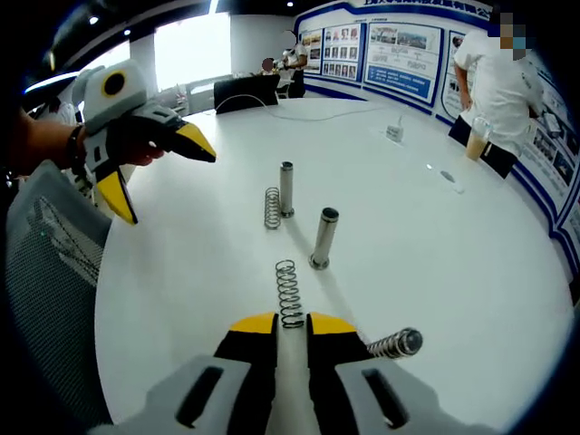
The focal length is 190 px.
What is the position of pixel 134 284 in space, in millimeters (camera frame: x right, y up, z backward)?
(-155, -59, -131)

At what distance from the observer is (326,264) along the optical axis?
0.522ft

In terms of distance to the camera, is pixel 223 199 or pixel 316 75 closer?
pixel 223 199

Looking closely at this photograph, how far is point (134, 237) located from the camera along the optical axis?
0.170m

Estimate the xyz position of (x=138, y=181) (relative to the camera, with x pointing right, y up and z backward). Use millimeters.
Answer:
(-282, 77, -257)

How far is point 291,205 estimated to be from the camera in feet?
0.632

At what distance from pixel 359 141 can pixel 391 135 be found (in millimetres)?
109

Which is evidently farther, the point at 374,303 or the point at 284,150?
the point at 284,150

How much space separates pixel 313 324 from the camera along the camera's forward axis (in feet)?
0.305

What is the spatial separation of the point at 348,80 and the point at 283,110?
291.6cm

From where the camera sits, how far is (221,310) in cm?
12.7

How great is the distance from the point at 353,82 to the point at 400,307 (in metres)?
3.338

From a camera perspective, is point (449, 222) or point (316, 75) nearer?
point (449, 222)

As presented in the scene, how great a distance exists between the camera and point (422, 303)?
0.130m

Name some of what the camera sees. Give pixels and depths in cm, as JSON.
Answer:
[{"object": "loose spring", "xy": [288, 290], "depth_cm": 14.3}]

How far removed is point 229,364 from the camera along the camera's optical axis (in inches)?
1.98

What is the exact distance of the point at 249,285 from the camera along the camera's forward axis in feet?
0.472

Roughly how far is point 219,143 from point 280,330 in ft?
1.162
